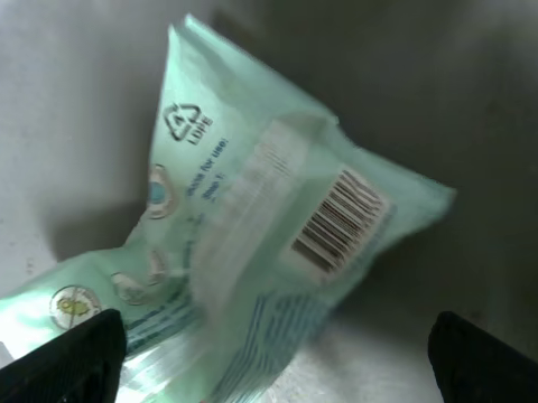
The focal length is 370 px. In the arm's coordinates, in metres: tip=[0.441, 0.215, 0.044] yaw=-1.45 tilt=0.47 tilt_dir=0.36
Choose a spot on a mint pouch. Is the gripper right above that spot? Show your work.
Mint pouch: pixel (280, 206)
Where the gripper would land: (271, 331)
Gap right in the picture ≈ 0.002 m
Gap up in the picture ≈ 0.032 m
Picture right, in the arm's axes = (cos(yaw), sin(yaw)) = (cos(-1.45), sin(-1.45)) = (0.121, -0.993)
Picture up, in the arm's axes = (-sin(yaw), cos(yaw)) = (0.993, 0.121)
Move = gap right * picture right + gap up * picture up = 0.002 * (0.121, -0.993) + 0.032 * (0.993, 0.121) = (0.032, 0.002) m
New position = tip + move = (0.441, 0.215) + (0.032, 0.002) = (0.473, 0.217) m
Length of the move = sqrt(0.032^2 + 0.002^2) = 0.032 m
Lined up (within 0.02 m)? 0.032 >= 0.02, so no
